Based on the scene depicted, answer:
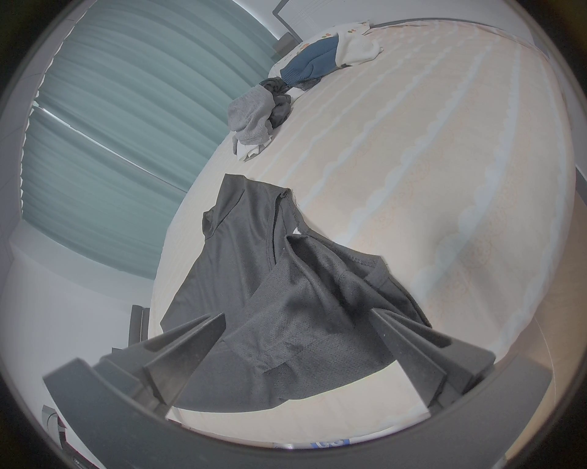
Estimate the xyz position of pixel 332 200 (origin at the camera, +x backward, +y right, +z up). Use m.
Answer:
(-0.171, 0.044, 0.038)

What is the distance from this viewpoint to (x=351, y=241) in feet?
0.457

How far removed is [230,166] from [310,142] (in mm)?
362

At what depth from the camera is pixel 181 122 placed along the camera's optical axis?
3.405 feet

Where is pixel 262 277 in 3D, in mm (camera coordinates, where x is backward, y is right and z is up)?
(-189, -37, -52)

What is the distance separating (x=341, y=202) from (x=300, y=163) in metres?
0.118

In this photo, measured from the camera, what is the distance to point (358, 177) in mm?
159

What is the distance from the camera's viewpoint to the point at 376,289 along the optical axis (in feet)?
0.332

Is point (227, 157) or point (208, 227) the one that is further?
point (227, 157)

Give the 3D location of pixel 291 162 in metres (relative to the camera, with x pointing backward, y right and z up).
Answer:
(-0.255, -0.002, 0.123)

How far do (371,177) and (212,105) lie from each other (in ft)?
5.339

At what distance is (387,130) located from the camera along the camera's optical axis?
5.98 inches

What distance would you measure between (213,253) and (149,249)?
225.9 centimetres

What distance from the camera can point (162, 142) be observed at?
1069 millimetres

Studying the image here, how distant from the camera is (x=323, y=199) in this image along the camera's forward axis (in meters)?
0.180

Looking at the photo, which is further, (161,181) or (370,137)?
(161,181)

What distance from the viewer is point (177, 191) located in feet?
4.618

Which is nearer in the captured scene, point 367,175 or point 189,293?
point 367,175

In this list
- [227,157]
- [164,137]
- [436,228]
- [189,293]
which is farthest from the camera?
[164,137]

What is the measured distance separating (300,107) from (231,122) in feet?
0.661

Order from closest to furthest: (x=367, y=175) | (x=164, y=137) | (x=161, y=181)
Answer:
(x=367, y=175) < (x=164, y=137) < (x=161, y=181)

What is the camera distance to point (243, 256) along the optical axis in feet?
0.736

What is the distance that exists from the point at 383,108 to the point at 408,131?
0.232 feet
